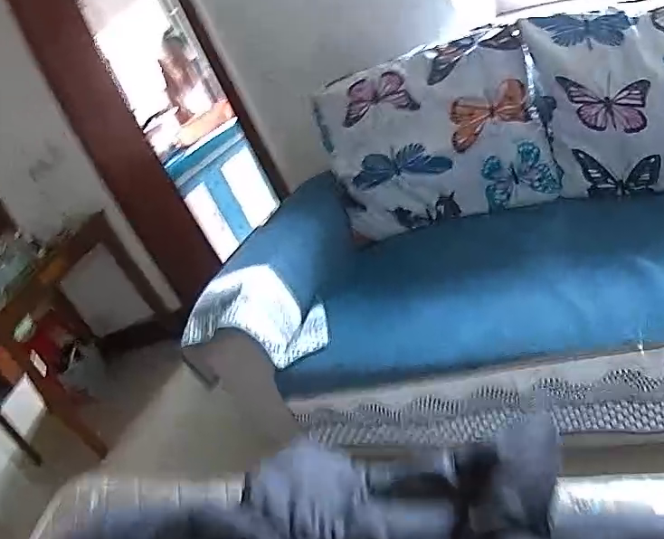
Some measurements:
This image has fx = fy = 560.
**Can you estimate how far the spot at pixel column 585, row 37 is from the spot at pixel column 145, row 66? (Unit: m) A rough figure will do. Digits only.**
2.80

**Tell me if the spot at pixel column 364, row 385 is beyond 2 m from the camera. Answer yes or no.**
No.

**Please report the distance between the lens and the spot at pixel column 455, row 407. (Unit: m) A rough figure will do. Digits only.**
1.01

**I want to know how far the spot at pixel column 585, row 37 is from the camera. (Unit: m) A rough figure will do. Digits only.**
1.13

**Is it the spot at pixel column 145, row 66 or the spot at pixel column 197, row 439 that's farther from the camera?**
spot at pixel column 145, row 66

